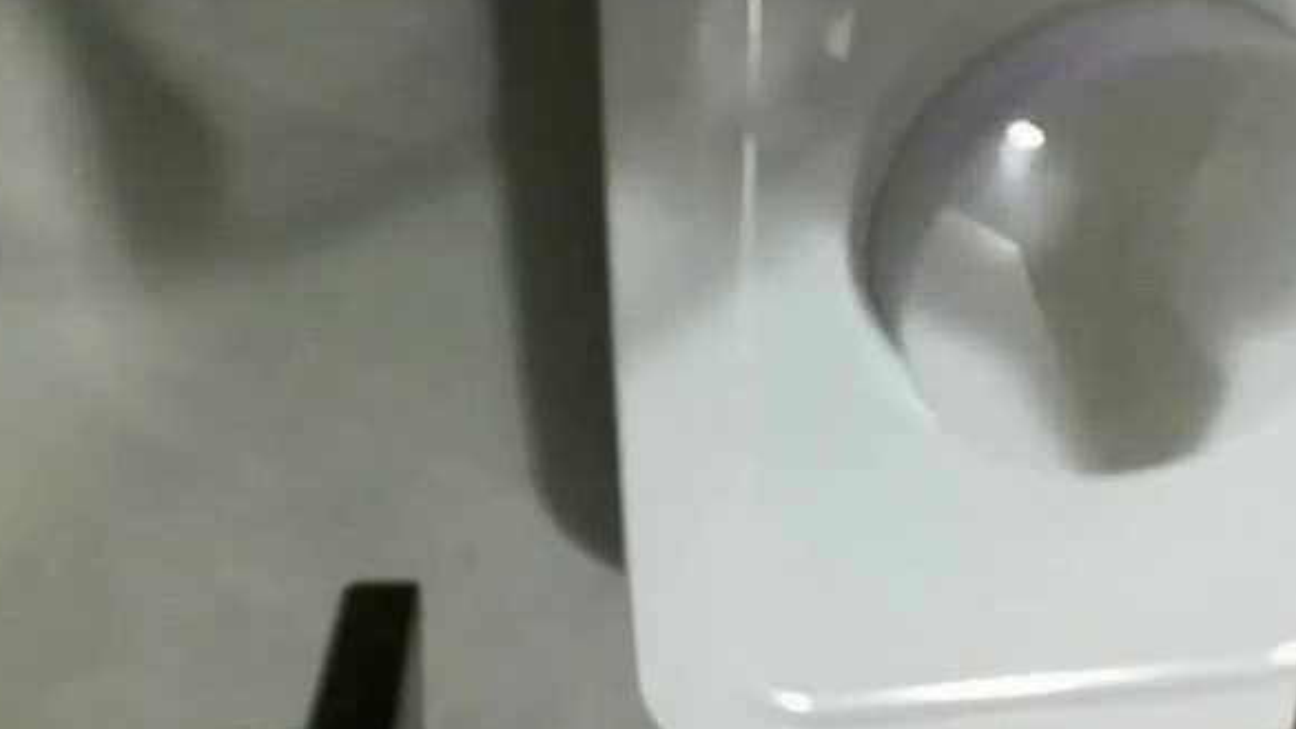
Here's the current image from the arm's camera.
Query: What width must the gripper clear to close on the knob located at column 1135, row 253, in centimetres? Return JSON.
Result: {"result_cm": 5.0}
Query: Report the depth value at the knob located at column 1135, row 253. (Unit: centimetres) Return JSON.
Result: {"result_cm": 16.5}
